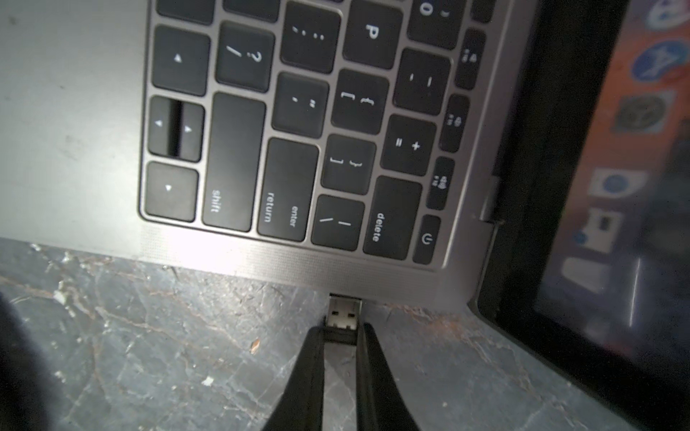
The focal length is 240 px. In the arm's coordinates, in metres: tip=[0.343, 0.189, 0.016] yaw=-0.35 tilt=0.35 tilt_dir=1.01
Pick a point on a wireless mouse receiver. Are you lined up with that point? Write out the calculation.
Wireless mouse receiver: pixel (344, 315)
Spot straight below the gripper: (340, 346)
Gap right in the image ≈ 0.001 m
Gap up in the image ≈ 0.011 m
Image right, in the arm's axes = (cos(yaw), sin(yaw)) = (cos(-0.35), sin(-0.35)) = (0.939, -0.343)
Image up, in the arm's axes = (-sin(yaw), cos(yaw)) = (0.343, 0.939)
Move = gap right × image right + gap up × image up = 0.001 × (0.939, -0.343) + 0.011 × (0.343, 0.939) = (0.005, 0.010) m
Target = tip + move = (0.343, 0.189) + (0.005, 0.010) = (0.348, 0.199) m
Length of the move = √(0.005² + 0.010²) = 0.011 m
Lined up (within 0.02 m)? 0.011 < 0.02, so yes
